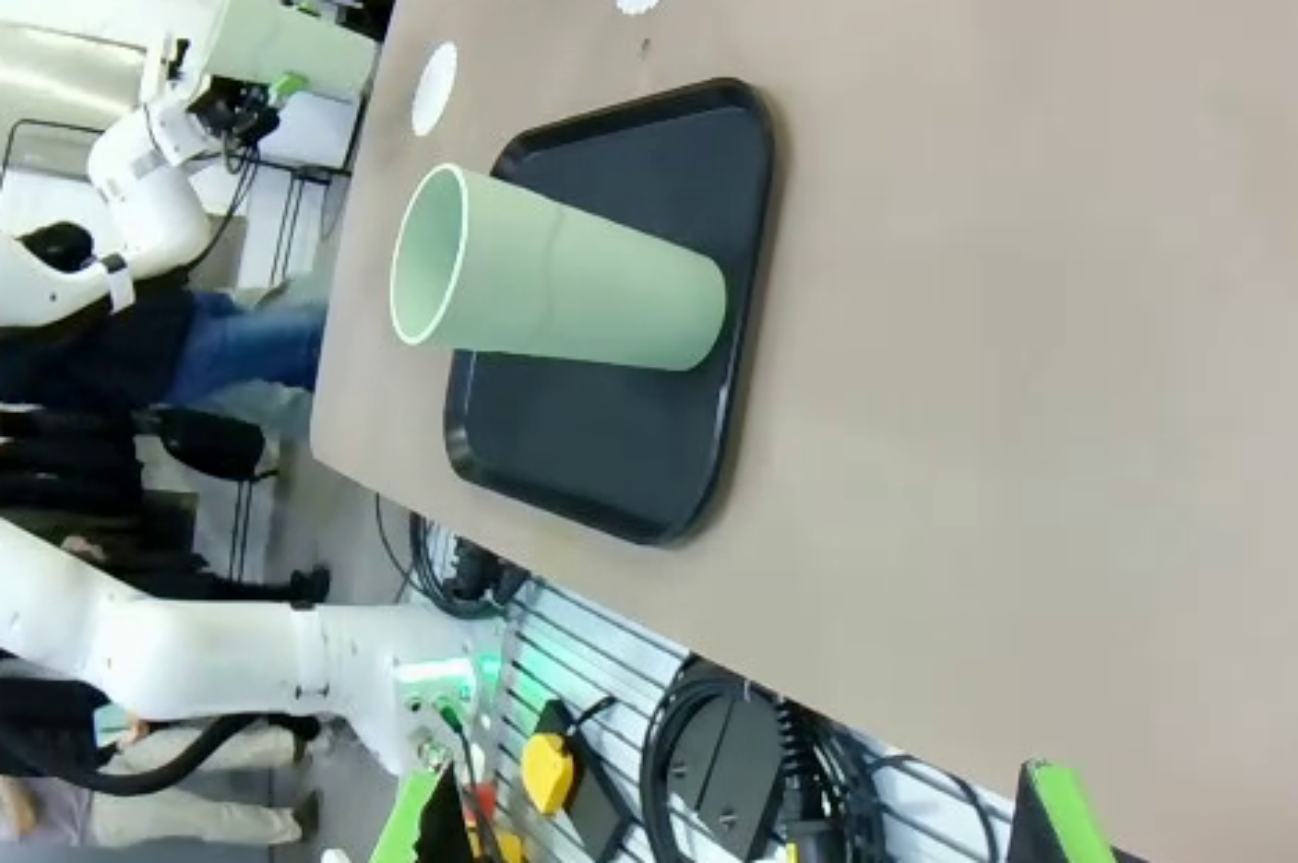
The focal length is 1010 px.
Could a parallel gripper set to 40 mm close around the paper cup located at (x=499, y=266)?
=> no
